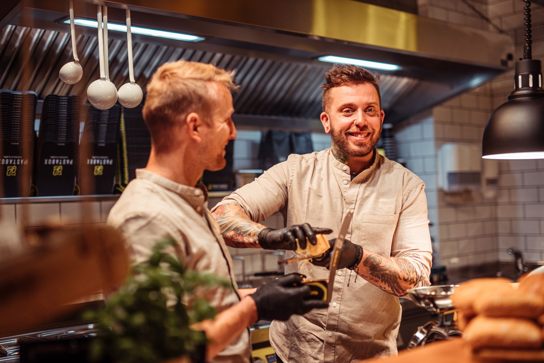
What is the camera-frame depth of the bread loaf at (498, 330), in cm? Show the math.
Opposite edges: (462, 331), (542, 332)
Physical size across the view ≈ 14.8 cm
Apparent size = sqrt((542 - 462)^2 + (332 - 331)^2) = 80 px
Focal length ≈ 500 px
Distance from the camera = focal length * physical size / apparent size = 500 * 14.8 / 80 = 92.5 cm
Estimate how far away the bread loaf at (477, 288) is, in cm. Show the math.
Opposite edges: (458, 311), (506, 279)
Physical size across the view ≈ 12.1 cm
Apparent size = sqrt((506 - 458)^2 + (311 - 279)^2) = 58 px
Distance from the camera = focal length * physical size / apparent size = 500 * 12.1 / 58 = 104.3 cm
